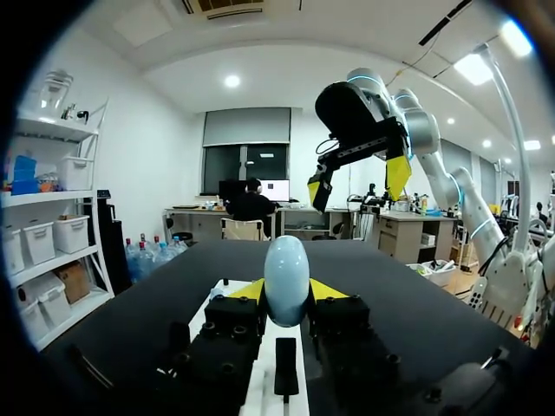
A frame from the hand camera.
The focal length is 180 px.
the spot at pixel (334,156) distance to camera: 24 cm
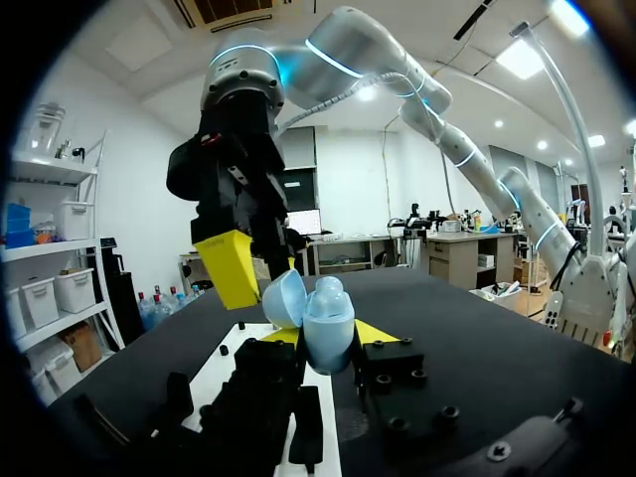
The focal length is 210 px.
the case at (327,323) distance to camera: 8 cm
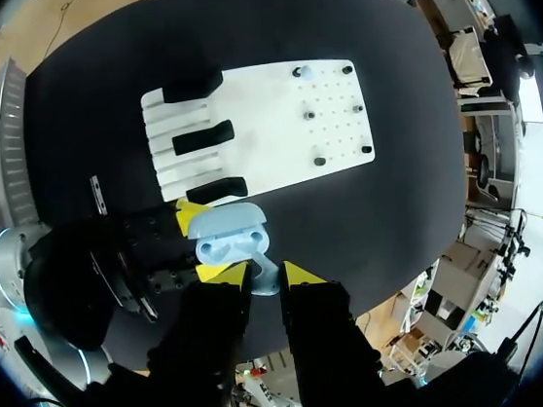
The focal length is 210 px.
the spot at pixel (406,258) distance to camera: 36 cm
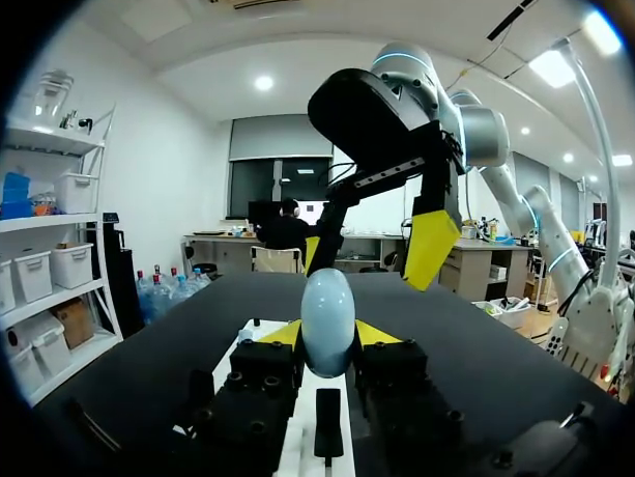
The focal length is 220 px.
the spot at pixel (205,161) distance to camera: 269 cm
